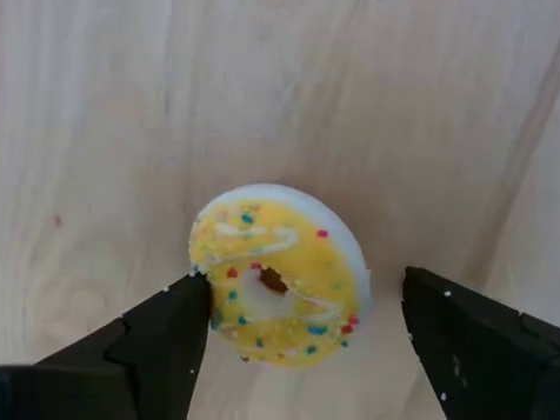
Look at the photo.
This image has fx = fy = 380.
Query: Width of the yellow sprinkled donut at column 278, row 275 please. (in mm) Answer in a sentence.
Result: The yellow sprinkled donut at column 278, row 275 measures 38 millimeters across.
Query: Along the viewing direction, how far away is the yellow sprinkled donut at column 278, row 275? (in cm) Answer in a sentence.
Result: The z-distance from the camera to the yellow sprinkled donut at column 278, row 275 is 9.6 centimeters.
